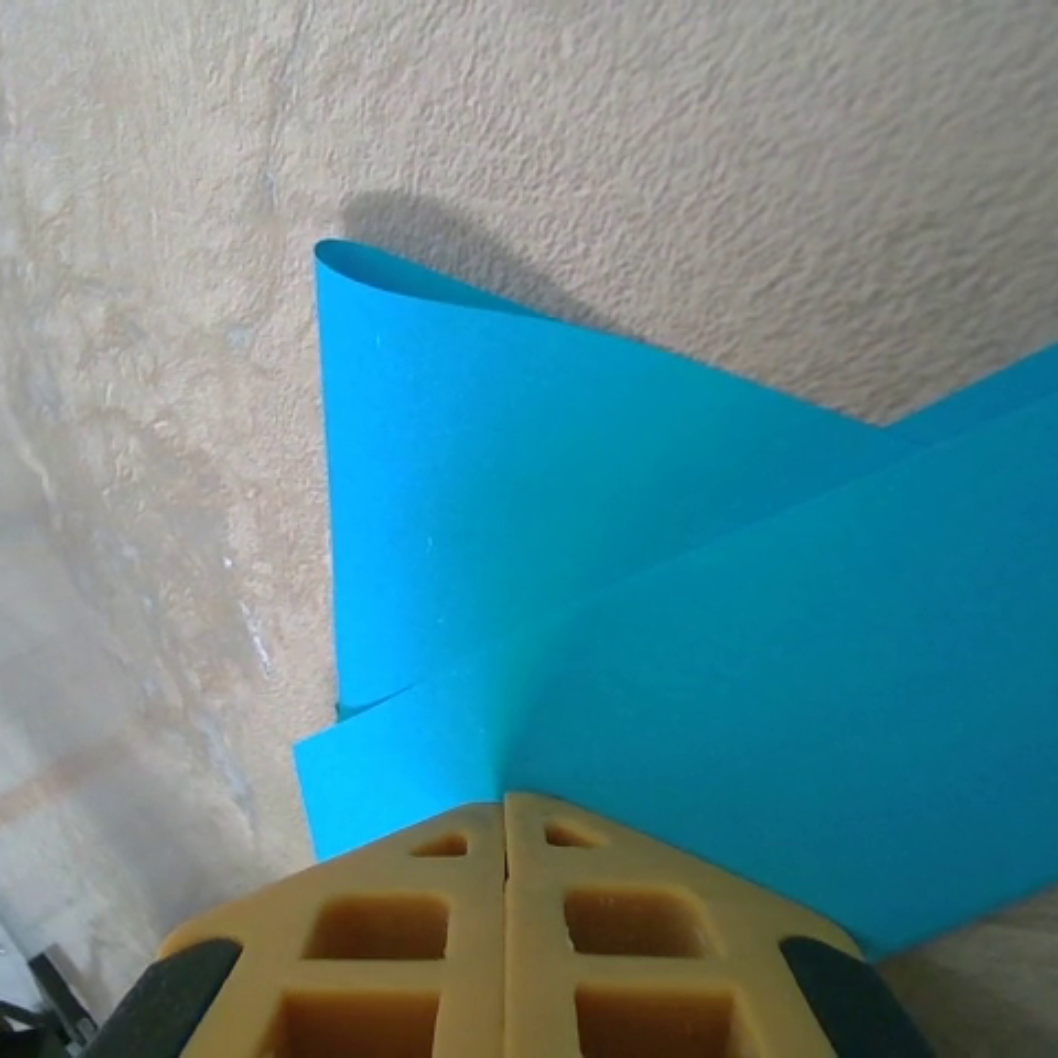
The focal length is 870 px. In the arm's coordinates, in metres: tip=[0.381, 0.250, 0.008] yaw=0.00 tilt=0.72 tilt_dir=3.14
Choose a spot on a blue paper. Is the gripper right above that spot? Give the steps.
Blue paper: at (913, 695)
Spot straight below the gripper: (520, 831)
Error right in the image ≈ 0.035 m
Error up in the image ≈ 0.037 m
Image right, in the arm's axes = (cos(yaw), sin(yaw)) = (cos(0.00), sin(0.00)) = (1.000, 0.000)
Image up, in the arm's axes = (-sin(yaw), cos(yaw)) = (0.000, 1.000)
Move = error right * image right + error up * image up = 0.035 * (1.000, 0.000) + 0.037 * (0.000, 1.000) = (0.035, 0.037) m
New position = tip + move = (0.381, 0.250) + (0.035, 0.037) = (0.416, 0.287) m
Length of the move = sqrt(0.035^2 + 0.037^2) = 0.051 m
Lined up (within 0.02 m)? 0.051 >= 0.02, so no
